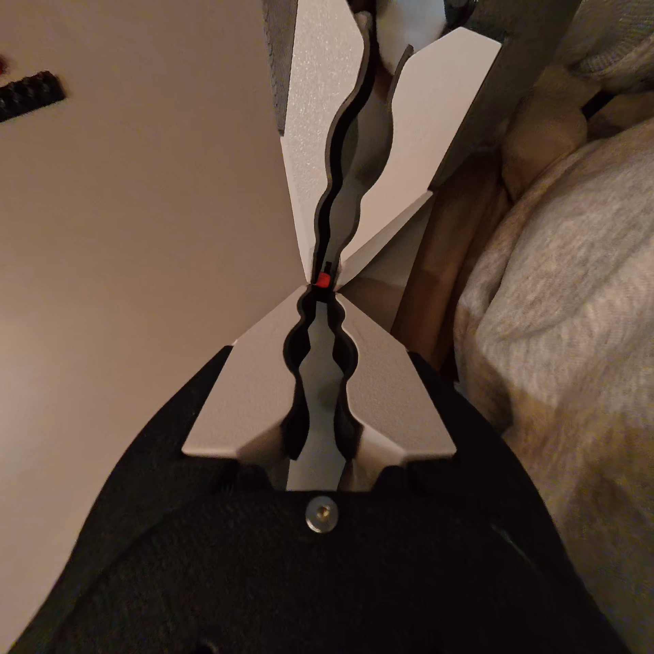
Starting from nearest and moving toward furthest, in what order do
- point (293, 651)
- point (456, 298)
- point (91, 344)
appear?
point (293, 651)
point (91, 344)
point (456, 298)

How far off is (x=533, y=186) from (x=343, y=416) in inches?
7.41

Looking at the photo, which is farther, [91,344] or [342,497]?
[91,344]

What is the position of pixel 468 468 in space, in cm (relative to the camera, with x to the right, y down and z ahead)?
(3.2, 3.2, 6.1)

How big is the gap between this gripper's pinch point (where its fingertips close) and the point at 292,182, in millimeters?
61

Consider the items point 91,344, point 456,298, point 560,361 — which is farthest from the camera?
point 456,298

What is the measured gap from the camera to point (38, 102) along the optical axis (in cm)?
15.4

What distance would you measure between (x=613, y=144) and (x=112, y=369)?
0.992ft

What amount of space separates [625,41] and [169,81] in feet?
0.84

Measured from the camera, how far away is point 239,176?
16.0 centimetres

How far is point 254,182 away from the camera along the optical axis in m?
0.16

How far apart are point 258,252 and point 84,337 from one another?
102 millimetres

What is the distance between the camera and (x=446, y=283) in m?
0.17

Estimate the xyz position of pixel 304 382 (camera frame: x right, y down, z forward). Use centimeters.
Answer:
(-1.3, 3.0, 15.0)

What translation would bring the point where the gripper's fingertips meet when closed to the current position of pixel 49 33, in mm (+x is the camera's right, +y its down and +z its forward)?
(-163, -158, 8)

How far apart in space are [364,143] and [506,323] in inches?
5.16

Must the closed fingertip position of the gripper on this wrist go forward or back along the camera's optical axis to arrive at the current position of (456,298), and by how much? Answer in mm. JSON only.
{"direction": "forward", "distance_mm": 29}

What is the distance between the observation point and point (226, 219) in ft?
0.51

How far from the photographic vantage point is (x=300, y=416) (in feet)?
0.26

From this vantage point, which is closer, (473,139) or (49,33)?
(473,139)

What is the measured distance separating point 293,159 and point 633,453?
0.532 ft

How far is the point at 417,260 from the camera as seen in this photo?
0.17 m

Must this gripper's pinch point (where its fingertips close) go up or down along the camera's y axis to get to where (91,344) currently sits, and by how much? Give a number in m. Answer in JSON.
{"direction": "down", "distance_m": 0.024}

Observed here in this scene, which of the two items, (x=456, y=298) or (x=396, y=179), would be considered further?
(x=456, y=298)

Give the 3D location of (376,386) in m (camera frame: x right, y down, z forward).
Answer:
(0.015, 0.018, 0.082)

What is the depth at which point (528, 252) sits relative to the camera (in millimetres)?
129

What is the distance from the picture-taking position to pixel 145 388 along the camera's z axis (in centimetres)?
14.5
